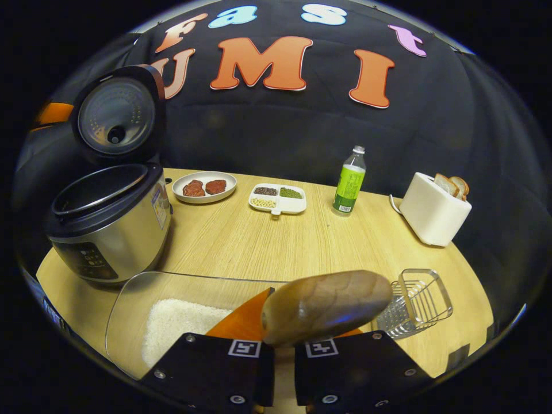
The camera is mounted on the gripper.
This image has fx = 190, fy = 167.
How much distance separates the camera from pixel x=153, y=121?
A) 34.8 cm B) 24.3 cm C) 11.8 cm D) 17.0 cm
B
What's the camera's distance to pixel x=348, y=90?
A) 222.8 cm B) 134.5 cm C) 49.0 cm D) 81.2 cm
C
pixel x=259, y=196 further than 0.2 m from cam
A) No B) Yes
B
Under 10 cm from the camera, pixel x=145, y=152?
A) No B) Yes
A
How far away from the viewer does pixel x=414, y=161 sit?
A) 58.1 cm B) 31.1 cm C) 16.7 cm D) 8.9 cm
A
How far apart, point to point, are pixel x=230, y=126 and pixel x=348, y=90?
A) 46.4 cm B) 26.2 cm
A
